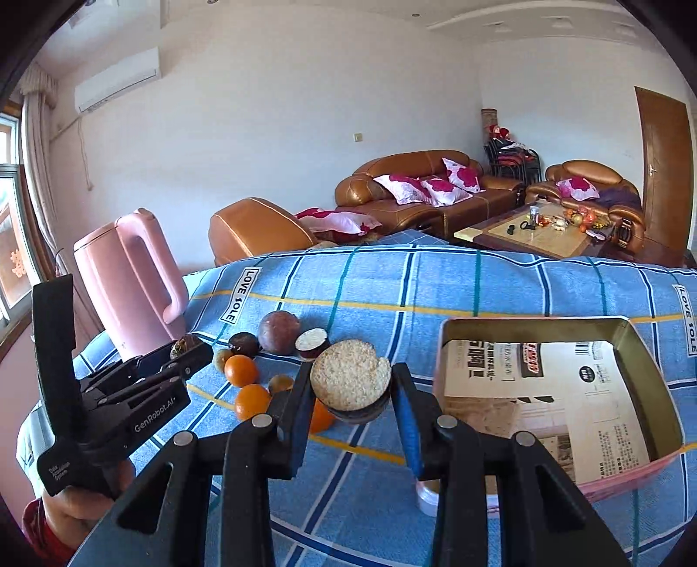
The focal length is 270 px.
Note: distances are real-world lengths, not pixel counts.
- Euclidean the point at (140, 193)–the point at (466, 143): 154 inches
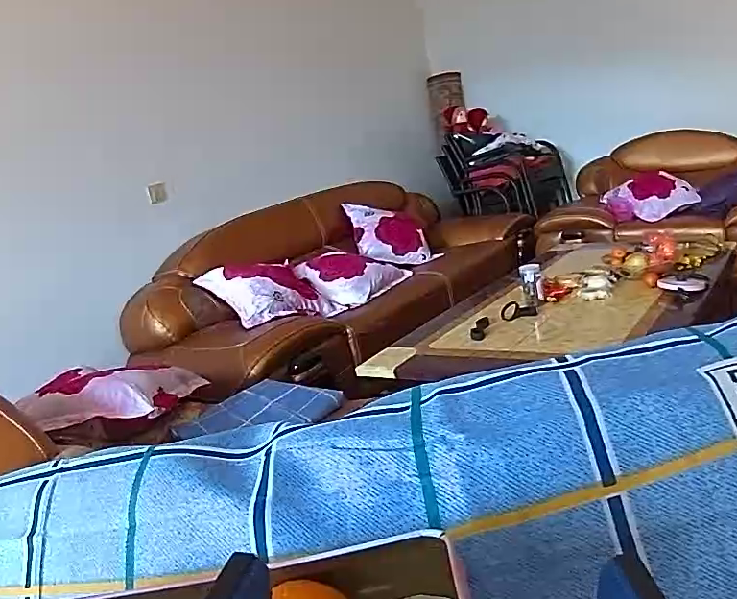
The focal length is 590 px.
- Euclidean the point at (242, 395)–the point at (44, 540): 50 inches
